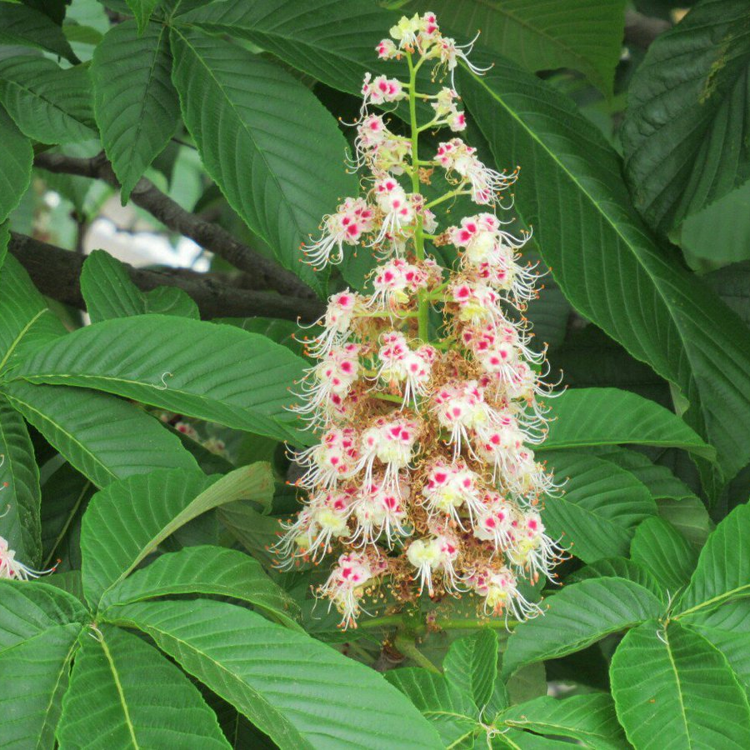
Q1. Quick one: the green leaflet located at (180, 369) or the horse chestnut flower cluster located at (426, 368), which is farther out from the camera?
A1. The green leaflet

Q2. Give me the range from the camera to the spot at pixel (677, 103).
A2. 68.2 centimetres

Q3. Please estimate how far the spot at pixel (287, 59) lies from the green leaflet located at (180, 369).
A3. 13.4 centimetres

